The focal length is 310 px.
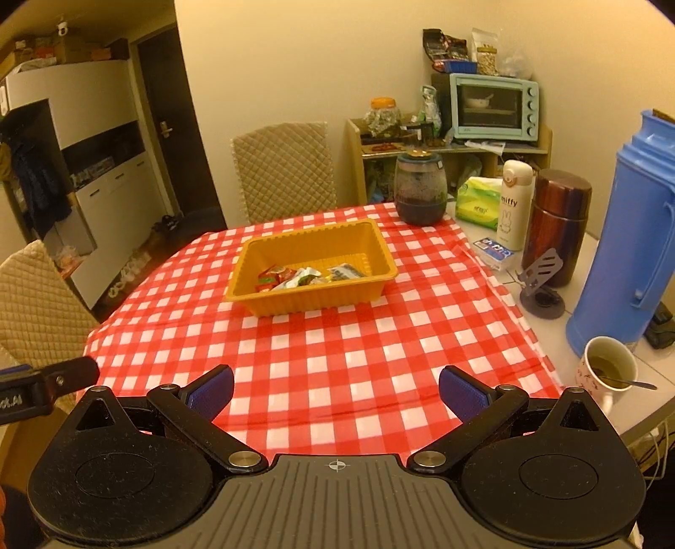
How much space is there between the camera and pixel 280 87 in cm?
127.8

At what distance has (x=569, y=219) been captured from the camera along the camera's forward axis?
0.415 meters

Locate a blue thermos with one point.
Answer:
(625, 254)

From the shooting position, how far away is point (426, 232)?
2.260ft

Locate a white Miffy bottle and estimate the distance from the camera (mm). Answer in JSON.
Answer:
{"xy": [513, 205], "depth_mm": 542}

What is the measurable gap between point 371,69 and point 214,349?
1438 mm

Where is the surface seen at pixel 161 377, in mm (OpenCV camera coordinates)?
(-289, 141, 452)

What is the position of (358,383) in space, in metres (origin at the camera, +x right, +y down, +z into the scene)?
(0.029, 0.121, 0.408)

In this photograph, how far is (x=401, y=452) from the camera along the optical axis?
0.320m

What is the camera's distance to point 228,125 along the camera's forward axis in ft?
4.483

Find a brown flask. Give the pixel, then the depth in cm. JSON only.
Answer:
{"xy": [557, 224], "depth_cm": 43.2}

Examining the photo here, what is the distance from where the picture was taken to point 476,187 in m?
0.682

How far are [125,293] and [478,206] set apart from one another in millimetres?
2441

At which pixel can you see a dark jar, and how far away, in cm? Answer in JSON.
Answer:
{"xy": [420, 190], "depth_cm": 66.5}

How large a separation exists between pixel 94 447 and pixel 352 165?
5.222 ft

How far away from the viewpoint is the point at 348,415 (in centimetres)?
37.1

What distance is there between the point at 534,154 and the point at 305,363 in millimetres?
1455

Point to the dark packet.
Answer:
(346, 271)

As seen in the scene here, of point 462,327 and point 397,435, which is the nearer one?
point 397,435

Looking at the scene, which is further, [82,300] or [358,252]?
[82,300]

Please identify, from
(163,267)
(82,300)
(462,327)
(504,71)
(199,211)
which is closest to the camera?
(462,327)

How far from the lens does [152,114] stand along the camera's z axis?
2540 mm

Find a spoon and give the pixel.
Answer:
[636,384]
